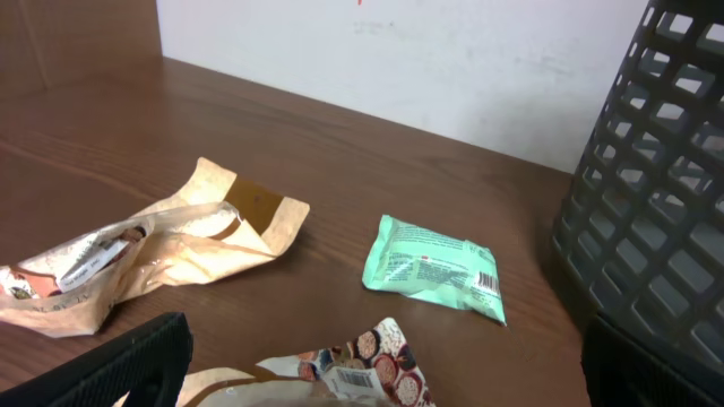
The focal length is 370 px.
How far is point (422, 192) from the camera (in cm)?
45.8
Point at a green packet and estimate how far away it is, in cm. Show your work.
Pixel: (428, 266)
Opposite edges: (371, 250), (498, 283)
Size in the image = sqrt((498 - 371)^2 + (283 - 250)^2) = 131 px
True size ≈ 10.9 cm
Depth = focal length * true size / size in the image = 370 * 10.9 / 131 = 30.8 cm
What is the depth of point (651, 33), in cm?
25.4
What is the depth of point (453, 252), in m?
0.306
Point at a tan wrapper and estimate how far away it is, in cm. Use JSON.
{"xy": [192, 253], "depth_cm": 27.4}
